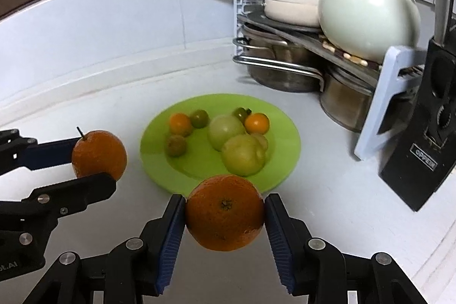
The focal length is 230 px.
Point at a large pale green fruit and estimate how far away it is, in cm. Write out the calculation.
Location: (243, 155)
Endpoints: (234, 136), (252, 174)
Span in pixels = sqrt((252 - 234)^2 + (174 - 136)^2) = 42 px
Physical span ≈ 4.7 cm
Distance from the camera = focal length * physical span / span in pixels = 230 * 4.7 / 42 = 25.7 cm
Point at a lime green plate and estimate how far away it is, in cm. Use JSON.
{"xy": [180, 174], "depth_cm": 27.6}
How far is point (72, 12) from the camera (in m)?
0.36
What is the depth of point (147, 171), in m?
0.27
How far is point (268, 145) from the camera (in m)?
0.31
